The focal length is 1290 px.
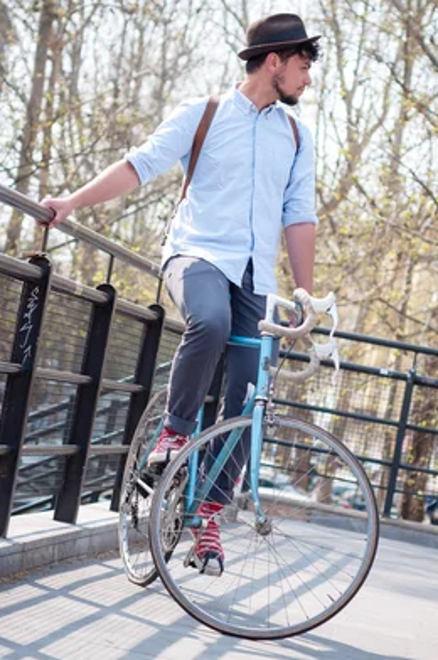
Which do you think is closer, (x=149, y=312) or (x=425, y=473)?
(x=149, y=312)

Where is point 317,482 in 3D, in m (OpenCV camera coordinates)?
(0.55, 0.84, 7.14)

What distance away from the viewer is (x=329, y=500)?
8531mm

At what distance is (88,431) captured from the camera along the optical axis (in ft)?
18.4

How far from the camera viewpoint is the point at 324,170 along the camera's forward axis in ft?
78.3

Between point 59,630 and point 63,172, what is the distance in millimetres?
21214

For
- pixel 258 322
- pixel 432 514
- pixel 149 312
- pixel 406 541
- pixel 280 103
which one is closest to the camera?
pixel 258 322

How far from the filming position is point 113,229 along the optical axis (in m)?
26.6

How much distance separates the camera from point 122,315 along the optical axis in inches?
242

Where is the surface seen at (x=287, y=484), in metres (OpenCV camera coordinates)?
(0.30, 0.68, 5.66)

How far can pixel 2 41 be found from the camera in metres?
24.8

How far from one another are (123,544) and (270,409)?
3.78 feet

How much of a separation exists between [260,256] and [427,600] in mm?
2382

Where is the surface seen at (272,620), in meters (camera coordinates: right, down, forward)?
(0.17, 0.95, 4.21)

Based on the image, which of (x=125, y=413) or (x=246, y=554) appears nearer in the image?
(x=246, y=554)

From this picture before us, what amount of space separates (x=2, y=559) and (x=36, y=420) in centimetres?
93

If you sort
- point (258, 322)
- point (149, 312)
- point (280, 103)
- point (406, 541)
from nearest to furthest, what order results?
point (258, 322) < point (280, 103) < point (149, 312) < point (406, 541)

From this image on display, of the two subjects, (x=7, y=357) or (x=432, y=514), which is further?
(x=432, y=514)

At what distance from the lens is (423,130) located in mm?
20354

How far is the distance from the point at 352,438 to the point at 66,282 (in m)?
6.17

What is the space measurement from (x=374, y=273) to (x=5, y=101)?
23.0 feet

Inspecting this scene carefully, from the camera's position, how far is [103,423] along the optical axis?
6395mm

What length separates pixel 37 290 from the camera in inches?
185
